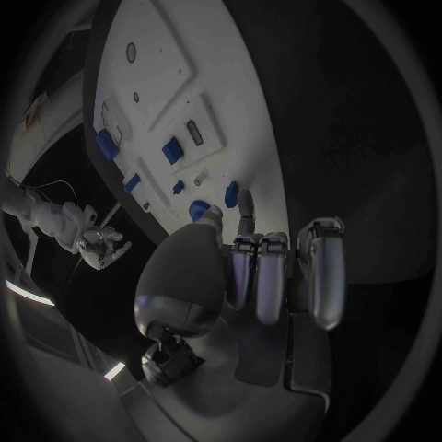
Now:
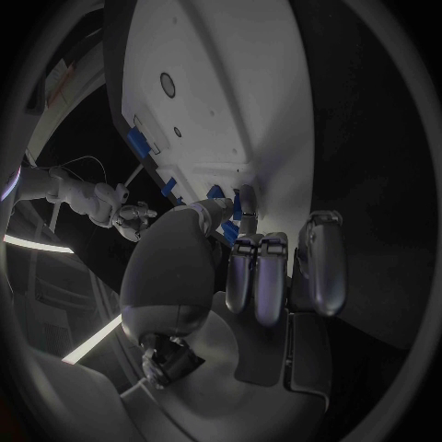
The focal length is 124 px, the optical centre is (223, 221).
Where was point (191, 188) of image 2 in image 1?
[157, 183]
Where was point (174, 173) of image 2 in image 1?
[138, 167]
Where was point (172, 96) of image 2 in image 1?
[133, 60]
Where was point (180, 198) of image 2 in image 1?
[146, 204]
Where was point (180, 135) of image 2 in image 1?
[138, 100]
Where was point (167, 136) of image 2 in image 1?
[129, 121]
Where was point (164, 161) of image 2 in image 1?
[128, 161]
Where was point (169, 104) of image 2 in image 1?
[131, 71]
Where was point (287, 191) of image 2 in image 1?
[236, 87]
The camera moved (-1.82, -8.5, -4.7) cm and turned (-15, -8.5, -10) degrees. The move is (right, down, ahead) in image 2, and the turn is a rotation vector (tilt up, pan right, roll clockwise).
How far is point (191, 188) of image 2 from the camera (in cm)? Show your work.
Same point in image 1: (157, 183)
Lens distortion: too large to triangulate
Depth ≈ 26.0 cm
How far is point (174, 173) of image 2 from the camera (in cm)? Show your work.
Same point in image 1: (138, 167)
Lens distortion: too large to triangulate
Depth ≈ 23.2 cm
